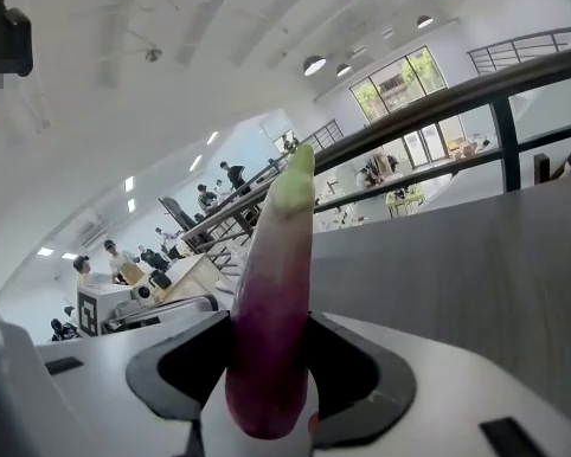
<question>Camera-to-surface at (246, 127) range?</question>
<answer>roughly 5.65 metres</answer>
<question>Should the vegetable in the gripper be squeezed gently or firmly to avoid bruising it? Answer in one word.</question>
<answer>Gently</answer>
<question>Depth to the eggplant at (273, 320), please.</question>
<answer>roughly 0.09 metres</answer>
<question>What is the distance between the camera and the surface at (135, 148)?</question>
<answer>roughly 1.93 metres</answer>
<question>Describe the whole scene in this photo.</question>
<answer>A gripper with black fingers holds a purple eggplant with a pale green top up close. Behind it is a bright, white-walled indoor space with dark railings, ceiling lights and a large window. Several people and some equipment can be seen in the background, and the view is tilted.</answer>
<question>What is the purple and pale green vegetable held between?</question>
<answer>The black gripper fingers</answer>
